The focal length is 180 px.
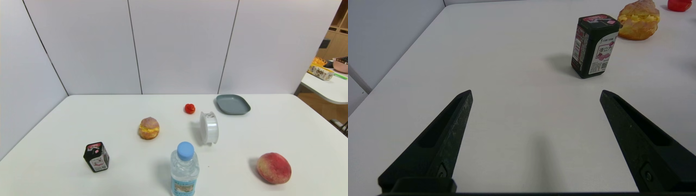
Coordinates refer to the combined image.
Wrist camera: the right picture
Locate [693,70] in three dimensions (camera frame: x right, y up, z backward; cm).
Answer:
(26.9, 4.5, -27.2)

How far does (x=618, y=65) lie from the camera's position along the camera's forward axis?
0.291 m

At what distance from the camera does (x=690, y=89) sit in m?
0.242

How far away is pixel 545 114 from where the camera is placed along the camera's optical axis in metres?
0.226

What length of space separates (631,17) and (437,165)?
0.395 meters

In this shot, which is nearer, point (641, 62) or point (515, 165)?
point (515, 165)

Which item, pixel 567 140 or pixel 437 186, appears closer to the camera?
pixel 437 186

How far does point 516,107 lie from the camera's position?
9.31 inches

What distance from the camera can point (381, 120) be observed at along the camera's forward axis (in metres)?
0.234

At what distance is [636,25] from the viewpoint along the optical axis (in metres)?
0.324

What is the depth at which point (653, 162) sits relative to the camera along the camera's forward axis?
7.3 centimetres

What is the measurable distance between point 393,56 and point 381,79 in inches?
2.29

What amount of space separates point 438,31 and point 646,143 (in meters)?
0.469

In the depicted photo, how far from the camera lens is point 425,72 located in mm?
305

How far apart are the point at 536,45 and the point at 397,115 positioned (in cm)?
26.1

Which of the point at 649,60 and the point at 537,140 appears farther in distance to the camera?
the point at 649,60

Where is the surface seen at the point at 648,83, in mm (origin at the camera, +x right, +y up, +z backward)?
(188, 24, -256)
